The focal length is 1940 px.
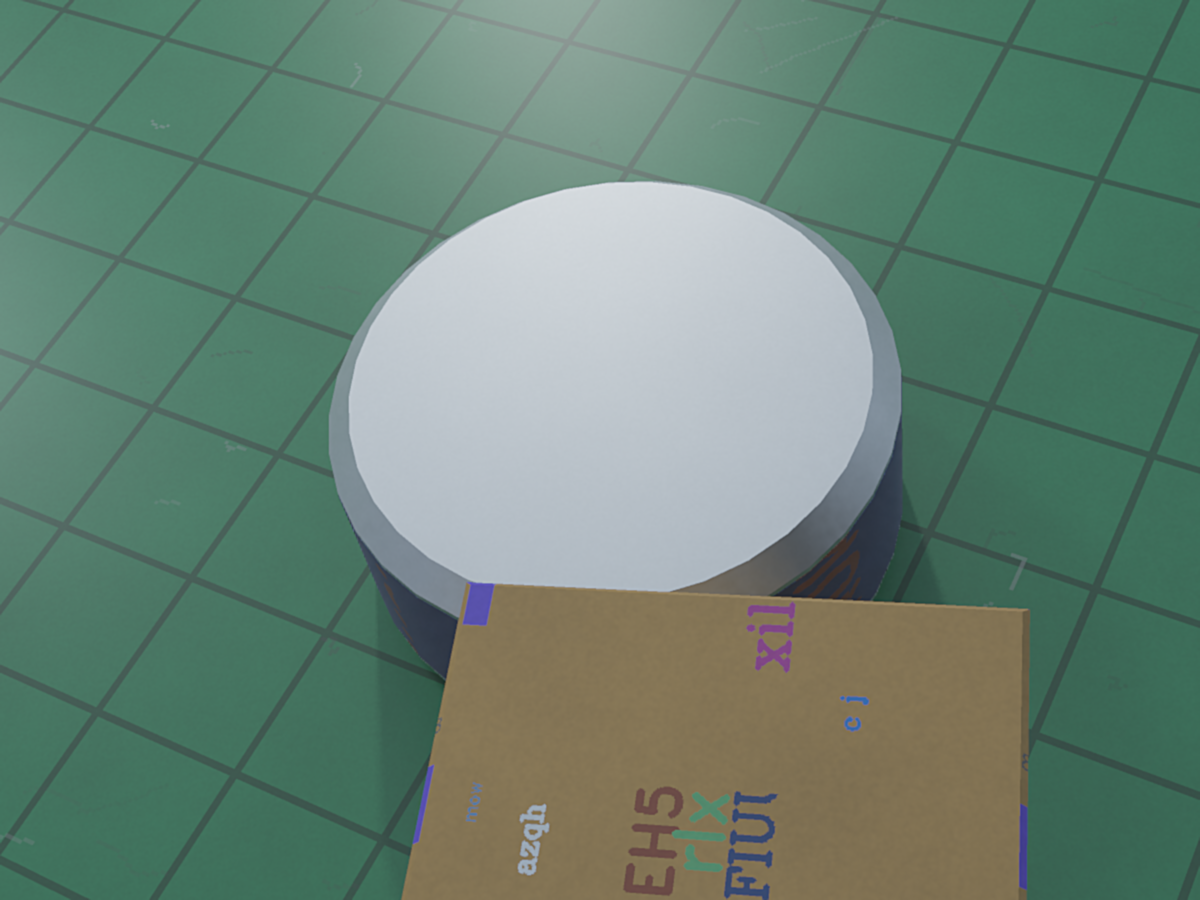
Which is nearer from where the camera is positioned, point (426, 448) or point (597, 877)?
point (597, 877)

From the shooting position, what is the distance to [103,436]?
1.097 feet

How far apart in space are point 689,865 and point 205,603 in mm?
137

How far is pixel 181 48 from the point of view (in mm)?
391

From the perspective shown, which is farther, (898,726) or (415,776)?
(415,776)

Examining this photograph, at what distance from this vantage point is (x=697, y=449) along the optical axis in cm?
27.3

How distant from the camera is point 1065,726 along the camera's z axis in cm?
27.9

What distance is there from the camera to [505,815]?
0.202m

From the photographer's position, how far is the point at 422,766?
28.9 cm

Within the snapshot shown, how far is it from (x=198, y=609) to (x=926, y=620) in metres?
0.143

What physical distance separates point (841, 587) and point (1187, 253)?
3.84 inches

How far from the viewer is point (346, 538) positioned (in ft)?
1.034

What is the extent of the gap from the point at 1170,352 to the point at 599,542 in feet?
0.357

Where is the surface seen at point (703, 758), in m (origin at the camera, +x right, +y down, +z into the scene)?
(0.011, 0.032, 0.203)

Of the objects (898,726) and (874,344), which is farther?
(874,344)

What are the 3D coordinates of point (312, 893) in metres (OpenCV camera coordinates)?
(-0.041, 0.064, 0.279)

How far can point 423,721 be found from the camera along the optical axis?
293 mm
